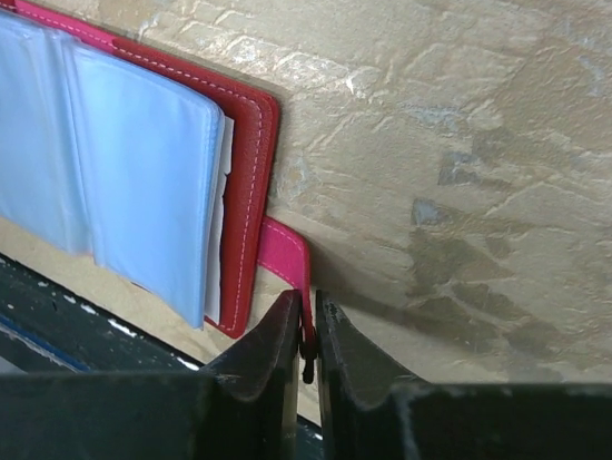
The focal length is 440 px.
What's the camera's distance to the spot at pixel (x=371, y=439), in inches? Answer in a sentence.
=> Along the camera's viewing axis, the spot at pixel (x=371, y=439) is 1.8 in out.
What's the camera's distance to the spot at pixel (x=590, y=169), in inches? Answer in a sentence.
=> Along the camera's viewing axis, the spot at pixel (x=590, y=169) is 3.9 in out.
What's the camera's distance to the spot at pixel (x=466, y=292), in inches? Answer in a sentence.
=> Along the camera's viewing axis, the spot at pixel (x=466, y=292) is 5.0 in out.
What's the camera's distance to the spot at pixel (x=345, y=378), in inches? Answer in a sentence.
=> Along the camera's viewing axis, the spot at pixel (x=345, y=378) is 3.0 in out.
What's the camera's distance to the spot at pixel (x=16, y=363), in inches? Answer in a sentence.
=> Along the camera's viewing axis, the spot at pixel (x=16, y=363) is 12.3 in out.
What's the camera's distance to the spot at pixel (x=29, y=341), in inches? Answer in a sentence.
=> Along the camera's viewing axis, the spot at pixel (x=29, y=341) is 11.0 in out.
